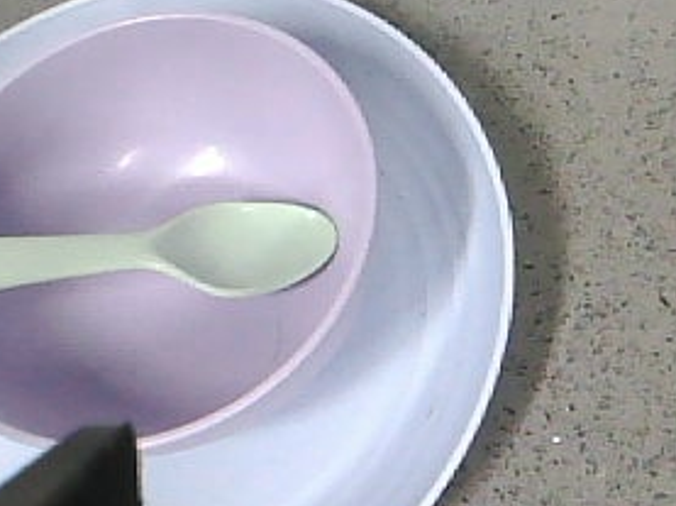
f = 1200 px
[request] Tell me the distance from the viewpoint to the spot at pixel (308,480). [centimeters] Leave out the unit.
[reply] 35.7
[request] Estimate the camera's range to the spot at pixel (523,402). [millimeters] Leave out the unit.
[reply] 357
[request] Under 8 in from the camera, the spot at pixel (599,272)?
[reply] No.
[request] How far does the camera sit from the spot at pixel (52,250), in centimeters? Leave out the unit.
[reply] 35.8
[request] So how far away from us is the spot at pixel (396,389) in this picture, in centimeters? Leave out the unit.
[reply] 35.9
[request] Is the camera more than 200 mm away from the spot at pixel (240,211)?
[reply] Yes.
